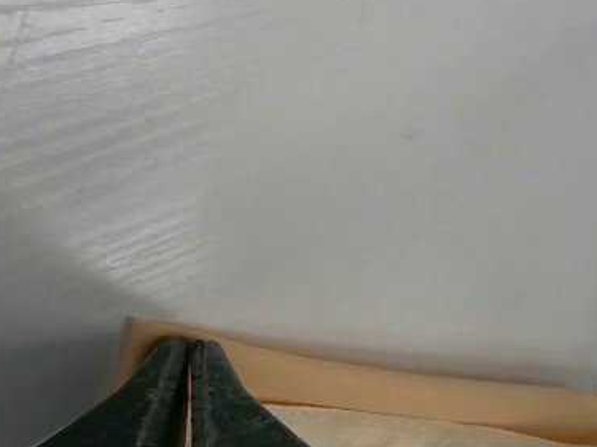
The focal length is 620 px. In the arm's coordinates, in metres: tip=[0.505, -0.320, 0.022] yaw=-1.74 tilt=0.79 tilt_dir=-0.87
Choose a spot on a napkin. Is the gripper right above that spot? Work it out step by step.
Napkin: pixel (414, 400)
Spot straight below the gripper: (180, 343)
Offset right in the picture: about 0.091 m
Offset up in the picture: about -0.043 m
Picture right, in the arm's axes = (cos(yaw), sin(yaw)) = (cos(-1.74), sin(-1.74)) = (-0.168, -0.986)
Picture up, in the arm's axes = (-sin(yaw), cos(yaw)) = (0.986, -0.168)
Move = offset right * picture right + offset up * picture up = 0.091 * (-0.168, -0.986) + (-0.043) * (0.986, -0.168) = (-0.058, -0.083) m
Goal = tip + move = (0.505, -0.320) + (-0.058, -0.083) = (0.447, -0.403) m
Length of the move = sqrt((-0.058)^2 + (-0.083)^2) = 0.101 m
Lined up (within 0.02 m)? 0.101 >= 0.02, so no
